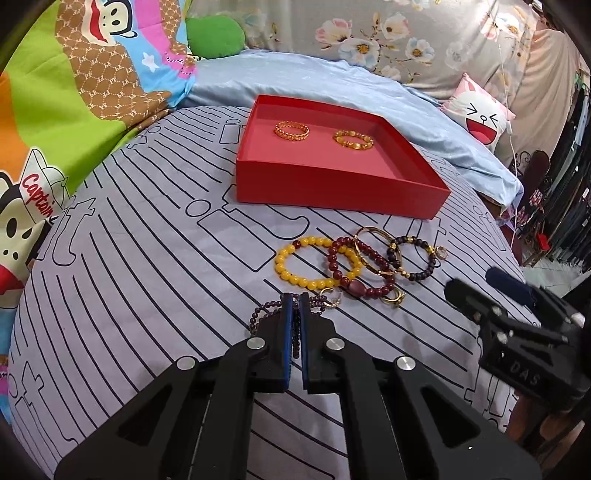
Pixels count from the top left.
From the viewpoint of this photo, the surface at (272,131) is 336 mm away.
From the viewpoint of this photo, the surface at (400,131) is 477 mm away.
From the viewpoint of this photo, the surface at (347,271) is 191 mm away.
From the viewpoint of this photo, the surface at (482,300) is 104 mm away.
From the viewpoint of this photo, the surface at (343,167) is 297 mm away.
